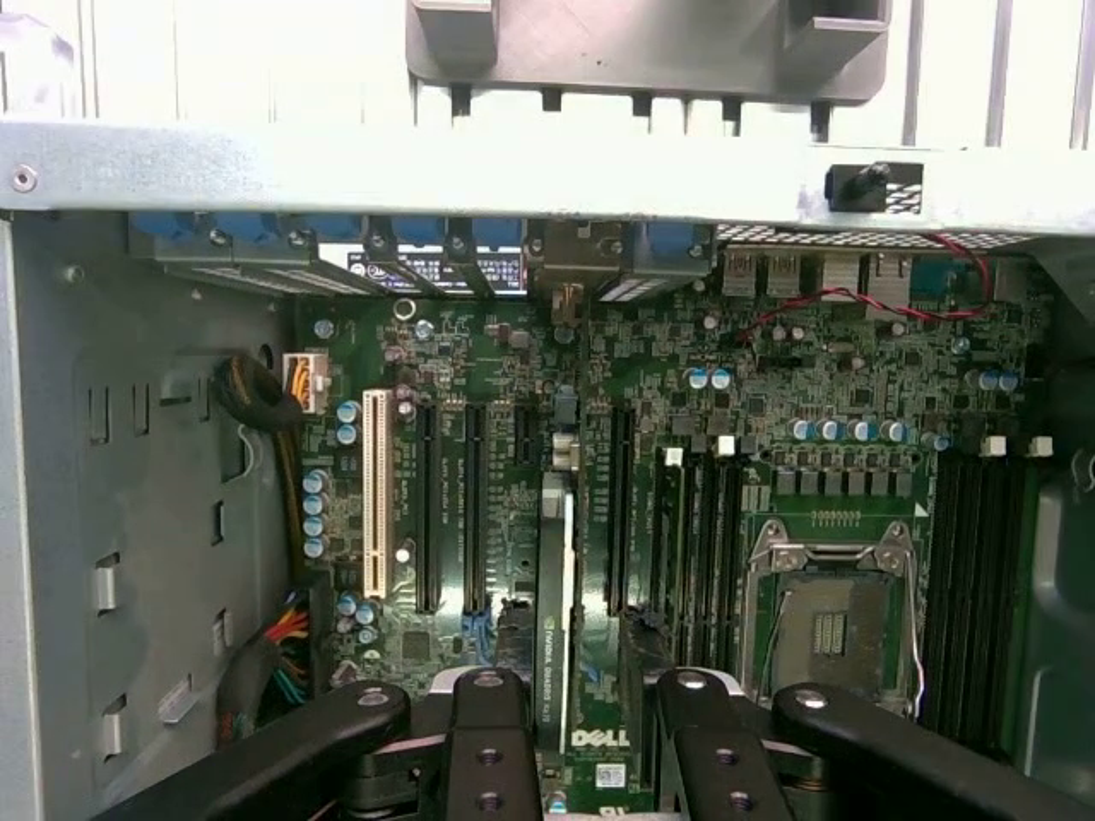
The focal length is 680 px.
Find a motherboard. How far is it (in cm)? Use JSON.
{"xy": [712, 474], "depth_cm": 28.6}
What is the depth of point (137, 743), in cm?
18.2
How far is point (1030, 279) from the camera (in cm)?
28.4
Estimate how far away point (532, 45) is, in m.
0.289
